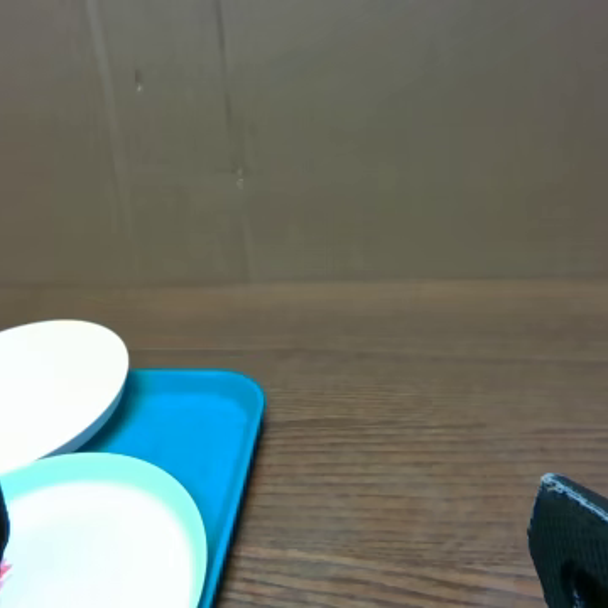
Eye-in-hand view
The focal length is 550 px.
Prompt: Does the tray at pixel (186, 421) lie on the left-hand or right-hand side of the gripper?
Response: left

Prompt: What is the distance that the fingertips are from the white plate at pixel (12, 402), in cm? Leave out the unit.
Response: 41.0

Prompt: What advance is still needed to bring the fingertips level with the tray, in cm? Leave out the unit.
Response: 27.0

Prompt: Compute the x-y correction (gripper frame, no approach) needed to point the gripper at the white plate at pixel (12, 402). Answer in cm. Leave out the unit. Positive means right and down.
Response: [-20.9, 18.9]

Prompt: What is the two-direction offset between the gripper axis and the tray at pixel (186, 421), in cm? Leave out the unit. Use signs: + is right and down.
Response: [-6.2, 18.5]

